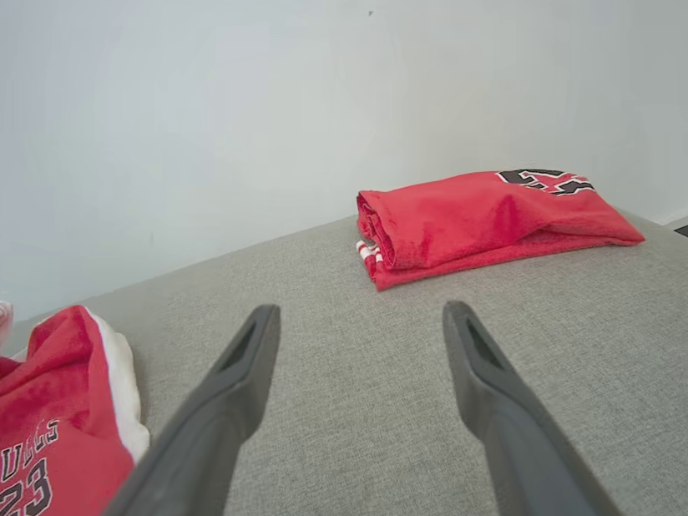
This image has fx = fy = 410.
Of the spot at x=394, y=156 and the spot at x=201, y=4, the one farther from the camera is the spot at x=394, y=156.
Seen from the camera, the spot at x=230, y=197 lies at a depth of 24 inches.
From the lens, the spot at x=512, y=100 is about 25 inches away.
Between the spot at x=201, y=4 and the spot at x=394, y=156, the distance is 12 inches.
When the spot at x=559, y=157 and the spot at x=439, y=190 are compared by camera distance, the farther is the spot at x=559, y=157.
